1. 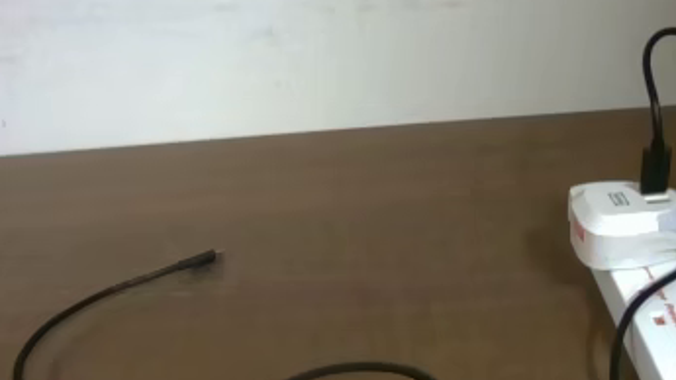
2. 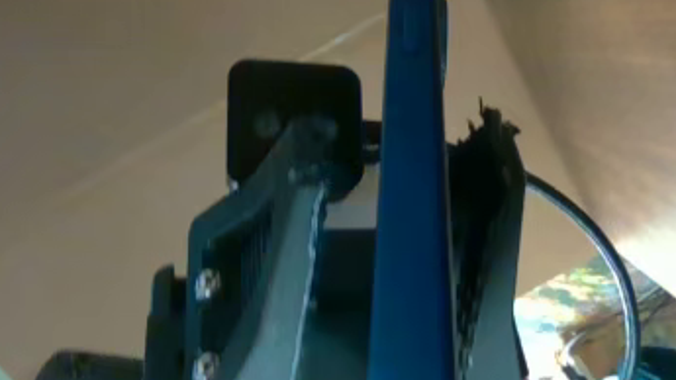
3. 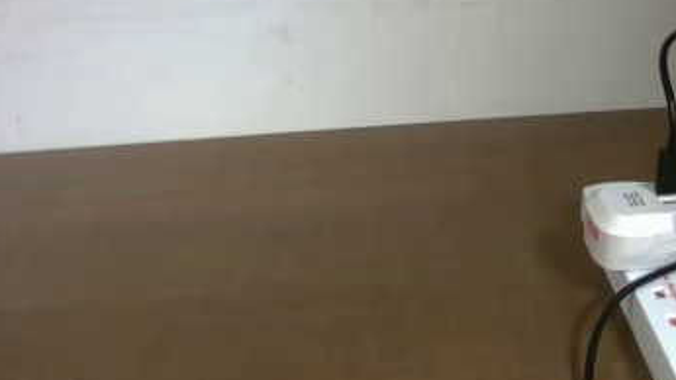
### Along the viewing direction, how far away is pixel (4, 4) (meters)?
0.601 metres

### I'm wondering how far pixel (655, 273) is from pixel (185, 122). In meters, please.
0.460 metres

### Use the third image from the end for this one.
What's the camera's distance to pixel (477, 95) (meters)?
0.606 metres

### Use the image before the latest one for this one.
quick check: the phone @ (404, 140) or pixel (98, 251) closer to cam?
the phone @ (404, 140)

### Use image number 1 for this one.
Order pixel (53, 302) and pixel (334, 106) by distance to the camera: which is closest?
pixel (53, 302)

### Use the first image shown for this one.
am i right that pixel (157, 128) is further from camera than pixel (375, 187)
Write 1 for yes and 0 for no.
1

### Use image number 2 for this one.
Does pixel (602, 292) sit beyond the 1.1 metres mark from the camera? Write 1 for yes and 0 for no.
1

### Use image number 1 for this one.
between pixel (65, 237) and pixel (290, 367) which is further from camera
pixel (65, 237)

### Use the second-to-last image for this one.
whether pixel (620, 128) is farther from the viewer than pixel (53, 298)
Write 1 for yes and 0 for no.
0

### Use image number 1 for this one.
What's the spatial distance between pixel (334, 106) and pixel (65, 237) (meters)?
0.258 metres

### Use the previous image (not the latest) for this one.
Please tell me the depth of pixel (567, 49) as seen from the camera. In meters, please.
0.543 metres

